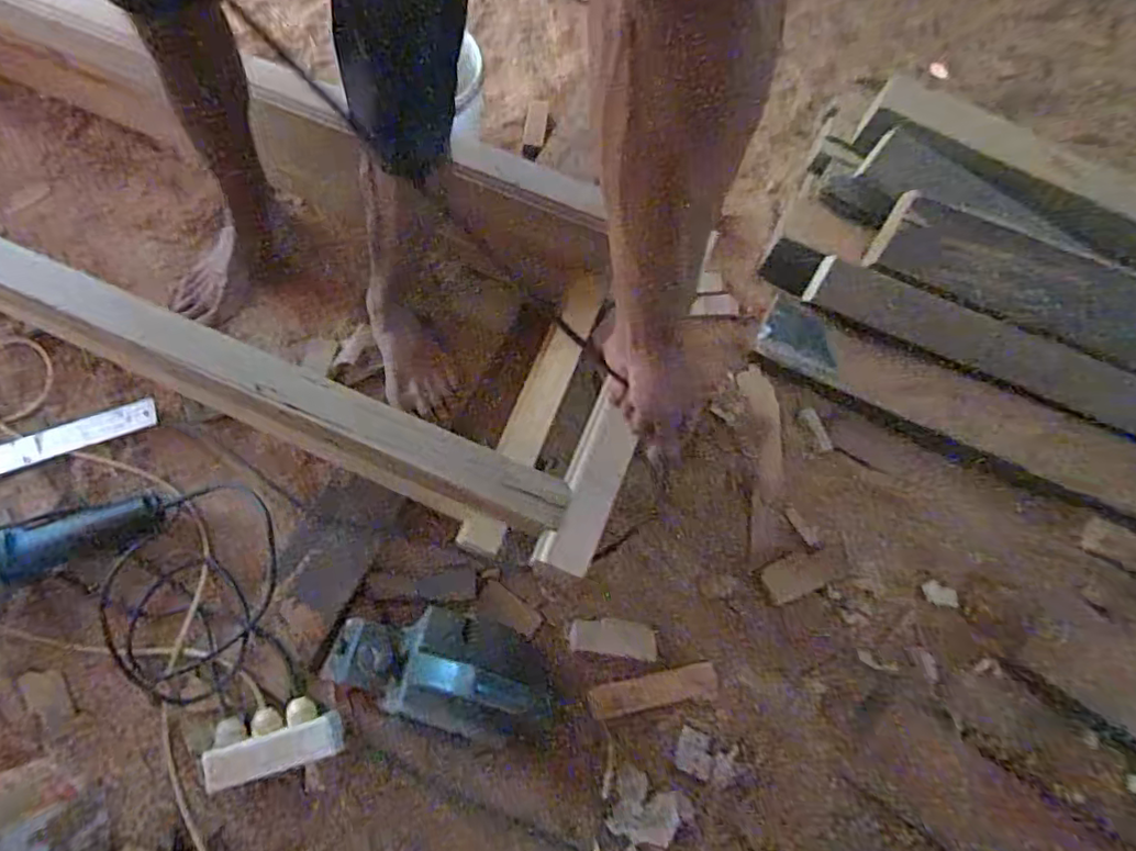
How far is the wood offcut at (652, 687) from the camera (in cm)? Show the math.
Edges: (588, 705), (717, 678)
True span ≈ 17.3 cm
Span in the image = √((717 − 588)² + (705 − 678)²) = 132 px
Focal length ≈ 640 px
Distance = focal length × true span / span in the image = 640 × 17.3 / 132 = 83.9 cm
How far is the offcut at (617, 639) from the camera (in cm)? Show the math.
Edges: (567, 630), (657, 644)
True span ≈ 12.5 cm
Span in the image = √((657 − 567)² + (644 − 630)²) = 91 px
Distance = focal length × true span / span in the image = 640 × 12.5 / 91 = 87.9 cm
